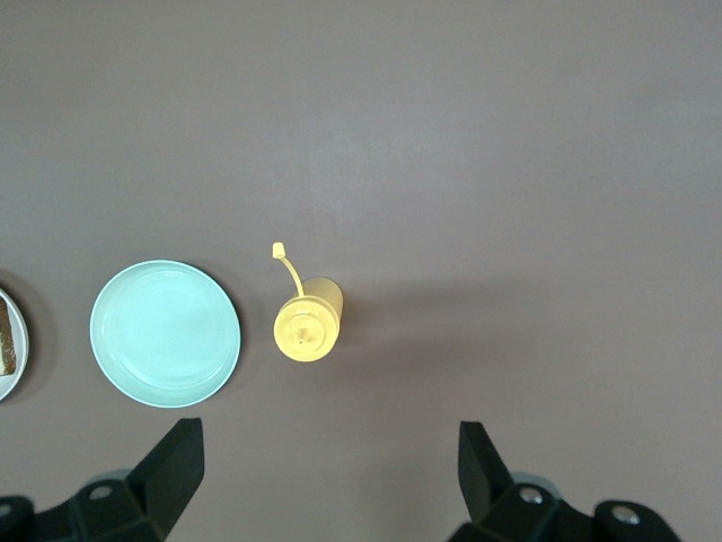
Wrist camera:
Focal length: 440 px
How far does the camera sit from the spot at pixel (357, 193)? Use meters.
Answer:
0.565 meters
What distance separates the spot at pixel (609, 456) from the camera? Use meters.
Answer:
0.602 meters
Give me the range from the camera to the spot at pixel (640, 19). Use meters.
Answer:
0.533 meters
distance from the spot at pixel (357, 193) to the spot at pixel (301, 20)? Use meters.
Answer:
0.224 meters
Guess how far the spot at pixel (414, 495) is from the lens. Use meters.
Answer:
0.615 meters
